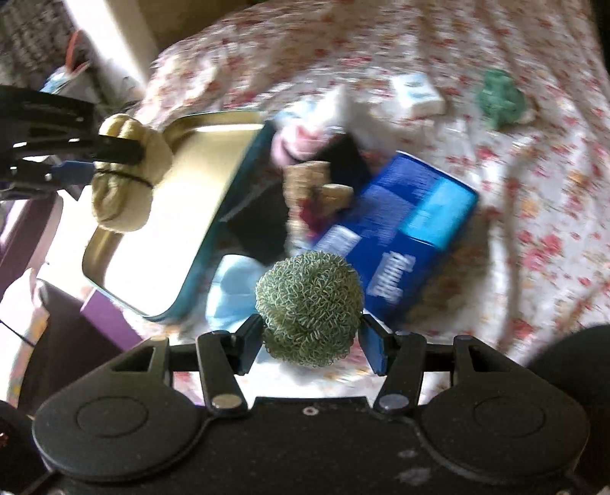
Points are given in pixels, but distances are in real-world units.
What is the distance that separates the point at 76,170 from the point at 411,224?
0.911 ft

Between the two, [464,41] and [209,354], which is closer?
[209,354]

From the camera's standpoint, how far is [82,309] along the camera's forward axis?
50.9 centimetres

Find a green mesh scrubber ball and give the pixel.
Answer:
[309,304]

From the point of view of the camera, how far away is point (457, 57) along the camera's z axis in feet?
1.262

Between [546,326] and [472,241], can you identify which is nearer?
[546,326]

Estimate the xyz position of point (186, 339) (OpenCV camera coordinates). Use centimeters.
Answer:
(-12.9, 9.1, 26.2)

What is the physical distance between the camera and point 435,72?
36.8cm

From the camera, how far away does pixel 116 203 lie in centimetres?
18.2

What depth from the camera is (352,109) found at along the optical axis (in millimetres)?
278

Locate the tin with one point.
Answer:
[229, 179]

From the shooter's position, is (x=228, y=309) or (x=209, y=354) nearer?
(x=209, y=354)

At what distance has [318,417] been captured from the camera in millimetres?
53

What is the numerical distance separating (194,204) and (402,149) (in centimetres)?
26.8

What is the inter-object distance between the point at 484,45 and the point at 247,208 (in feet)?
1.884

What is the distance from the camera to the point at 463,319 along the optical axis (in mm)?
221

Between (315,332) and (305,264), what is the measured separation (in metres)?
0.030

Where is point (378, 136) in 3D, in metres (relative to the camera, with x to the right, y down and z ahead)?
(0.075, -0.131, 0.302)

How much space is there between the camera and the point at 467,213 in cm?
22.8

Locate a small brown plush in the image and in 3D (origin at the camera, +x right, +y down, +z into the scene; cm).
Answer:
(317, 186), at (0.3, -5.4, 23.8)

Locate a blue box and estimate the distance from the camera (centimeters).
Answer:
(404, 232), 22.4 centimeters
